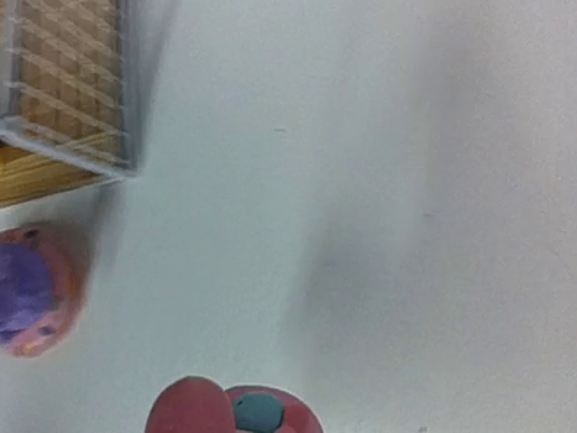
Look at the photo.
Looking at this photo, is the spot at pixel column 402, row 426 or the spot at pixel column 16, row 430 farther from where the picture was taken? The spot at pixel column 16, row 430.
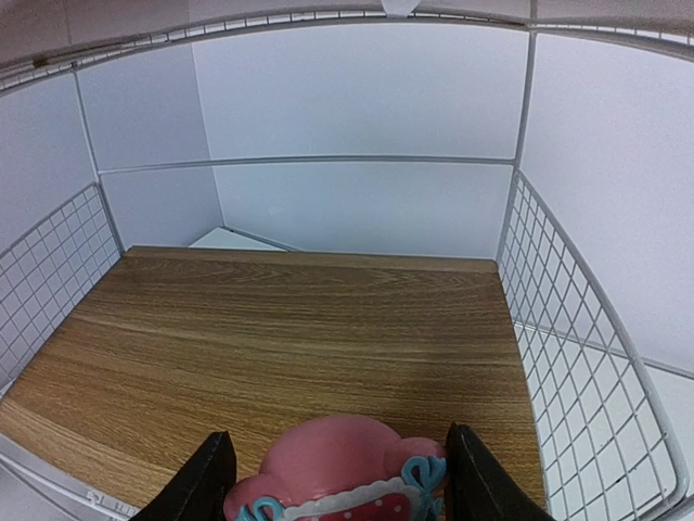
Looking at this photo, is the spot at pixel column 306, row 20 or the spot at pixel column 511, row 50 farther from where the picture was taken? The spot at pixel column 511, row 50.
